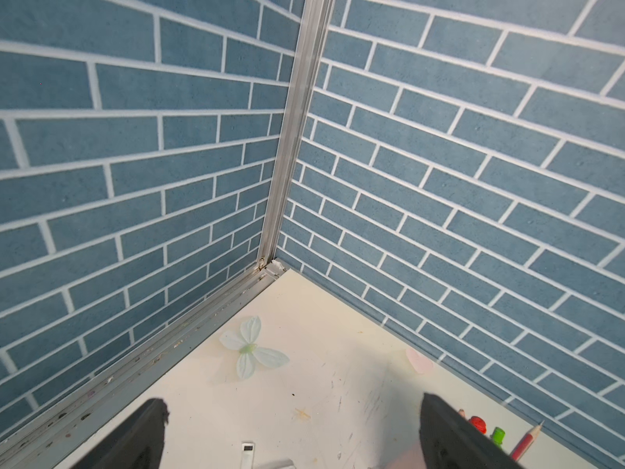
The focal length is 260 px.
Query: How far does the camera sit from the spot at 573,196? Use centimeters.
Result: 38 centimeters
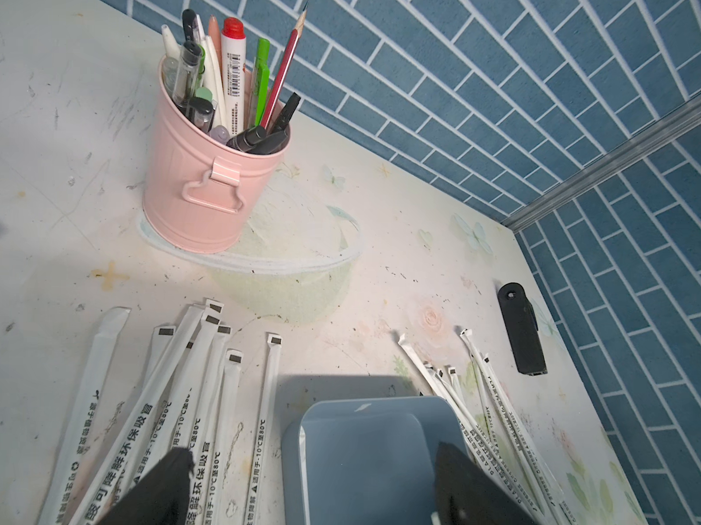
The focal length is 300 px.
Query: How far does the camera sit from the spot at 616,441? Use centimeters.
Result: 64 centimeters
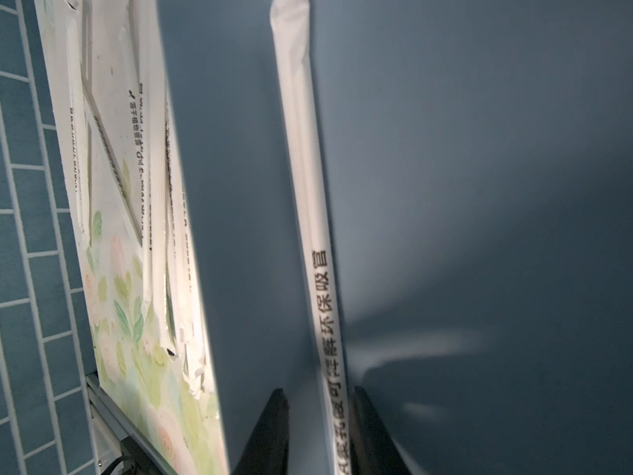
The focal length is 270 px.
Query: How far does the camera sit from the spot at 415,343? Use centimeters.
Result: 8 centimeters
